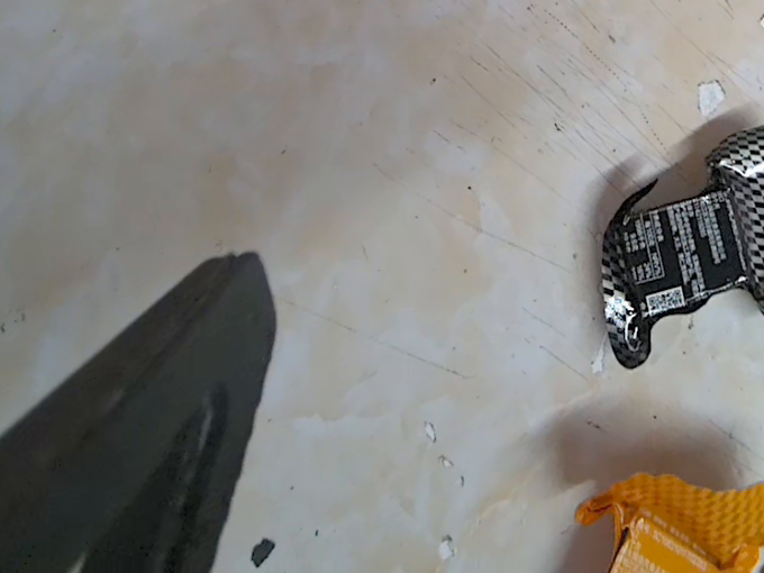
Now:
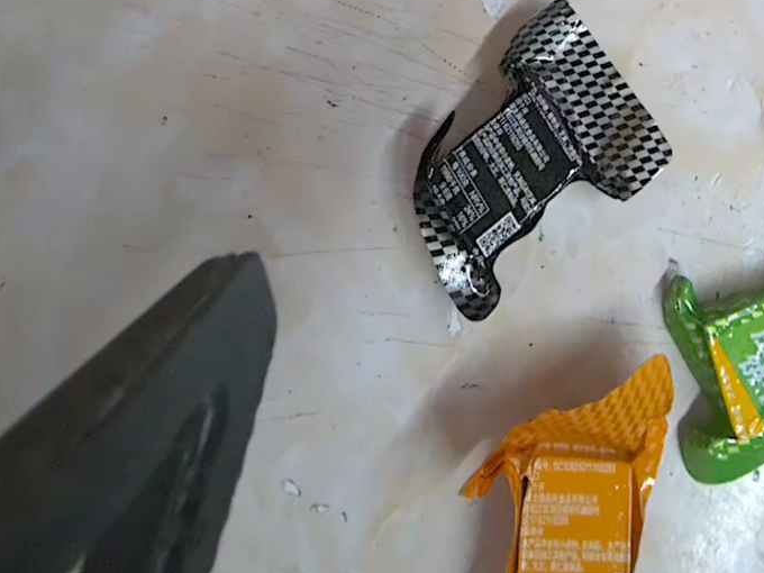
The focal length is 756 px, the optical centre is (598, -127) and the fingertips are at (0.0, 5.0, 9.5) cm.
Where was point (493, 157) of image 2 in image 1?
[679, 232]
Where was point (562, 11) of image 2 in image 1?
out of view
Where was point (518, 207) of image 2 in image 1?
[688, 286]
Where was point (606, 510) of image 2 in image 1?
out of view
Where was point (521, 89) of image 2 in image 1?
[716, 187]
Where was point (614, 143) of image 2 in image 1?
out of view
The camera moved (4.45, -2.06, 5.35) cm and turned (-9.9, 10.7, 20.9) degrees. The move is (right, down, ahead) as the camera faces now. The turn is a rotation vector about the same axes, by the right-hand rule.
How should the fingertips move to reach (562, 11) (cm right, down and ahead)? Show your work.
Match in image 1: out of view, so can't triangulate
Estimated depth ≈ 26.7 cm
Right of the camera ≈ -1.3 cm
Down from the camera ≈ 4.6 cm
From the fingertips = (right, down, depth) − fingertips = (-1.3, 4.6, 26.7) − (0.0, 5.0, 9.5) = (-1.3, -0.4, 17.2) cm
Would the fingertips close on that exact spot? no
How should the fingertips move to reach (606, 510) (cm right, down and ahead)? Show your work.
Match in image 1: out of view, so can't triangulate
Estimated depth ≈ 21.9 cm
Right of the camera ≈ 0.2 cm
Down from the camera ≈ 17.4 cm
From the fingertips = (right, down, depth) − fingertips = (0.2, 17.4, 21.9) − (0.0, 5.0, 9.5) = (0.2, 12.4, 12.4) cm
Would the fingertips close on that exact spot? no
